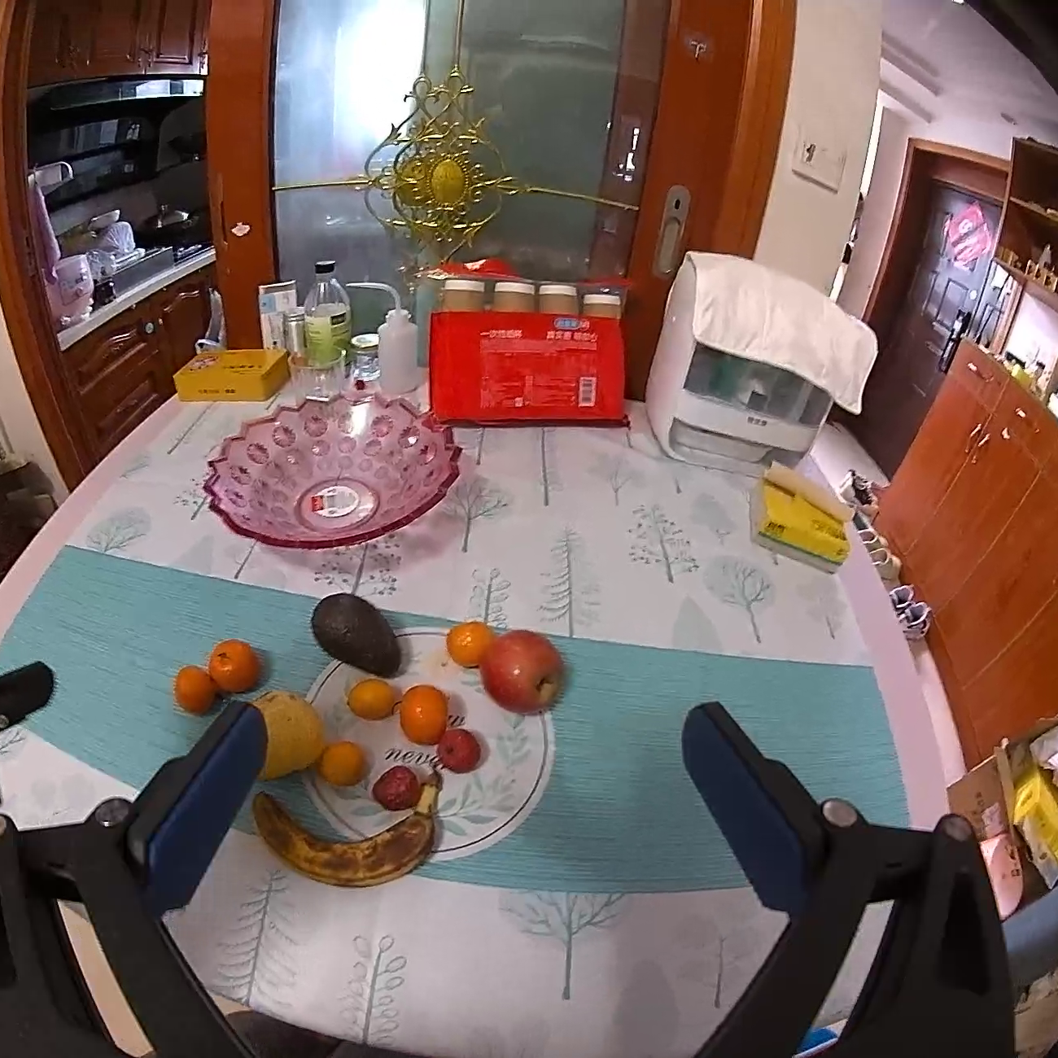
Prompt: From the camera's view, would pushing the dark avocado on its right side make it slide toward the yellow sponge pack?
Response: no

Prompt: The yellow box located at (231, 375) should sit in the middle of the final image. Trimming is not allowed, only adding canvas: which side, left or right?
Response: left

Prompt: Poking the yellow sponge pack so it moves away from the image's vertical centre line: left or right side?
Response: left

Prompt: Judging sizes from this photo as if everything were the same distance away, would you underestimate or overestimate the size of the yellow pear relative to the yellow sponge pack?
Response: overestimate

Prompt: Putting the red packet located at (528, 379) and the yellow pear in a lunchbox without changing their sideways order in the image, on which side does the yellow pear end up: right or left?
Response: left

Prompt: In the image, which direction should the yellow pear be nudged to increase its distance from the red packet located at (528, 379), left or right?
Response: left

